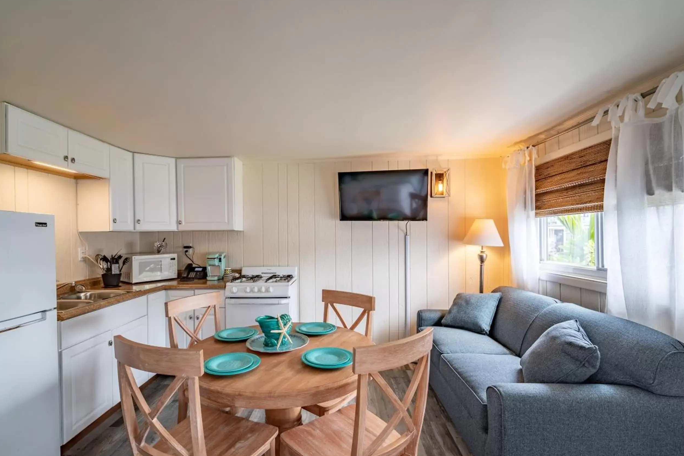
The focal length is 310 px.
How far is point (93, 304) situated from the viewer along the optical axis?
1991 mm

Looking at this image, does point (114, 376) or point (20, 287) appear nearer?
point (20, 287)

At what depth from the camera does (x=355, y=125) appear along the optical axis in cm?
250

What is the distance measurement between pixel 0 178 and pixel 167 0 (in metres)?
2.11

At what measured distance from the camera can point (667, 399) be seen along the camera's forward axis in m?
1.57

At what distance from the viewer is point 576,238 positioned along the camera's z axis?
2.75m

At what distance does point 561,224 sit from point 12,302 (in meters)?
3.99

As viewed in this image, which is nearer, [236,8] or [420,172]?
[236,8]

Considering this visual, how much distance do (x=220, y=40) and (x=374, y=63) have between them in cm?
75

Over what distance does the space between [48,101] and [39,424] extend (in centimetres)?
192

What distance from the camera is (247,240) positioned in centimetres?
354

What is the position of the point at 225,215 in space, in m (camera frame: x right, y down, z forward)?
(-1.31, -0.14, 3.26)

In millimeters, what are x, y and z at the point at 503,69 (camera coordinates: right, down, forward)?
(834, -832, 1728)

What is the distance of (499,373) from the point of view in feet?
6.73

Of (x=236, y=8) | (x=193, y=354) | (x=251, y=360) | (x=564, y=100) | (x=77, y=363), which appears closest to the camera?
(x=193, y=354)

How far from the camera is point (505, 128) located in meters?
2.75

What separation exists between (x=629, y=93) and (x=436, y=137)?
1.22 m

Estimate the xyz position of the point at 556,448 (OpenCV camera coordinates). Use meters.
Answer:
(1.03, 1.08, 1.55)

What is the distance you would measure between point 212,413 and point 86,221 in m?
2.33

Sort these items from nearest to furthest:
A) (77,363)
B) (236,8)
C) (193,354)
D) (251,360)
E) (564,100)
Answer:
1. (193,354)
2. (236,8)
3. (251,360)
4. (77,363)
5. (564,100)

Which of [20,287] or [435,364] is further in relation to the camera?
[435,364]

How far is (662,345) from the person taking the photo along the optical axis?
5.29ft

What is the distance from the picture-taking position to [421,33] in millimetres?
1382
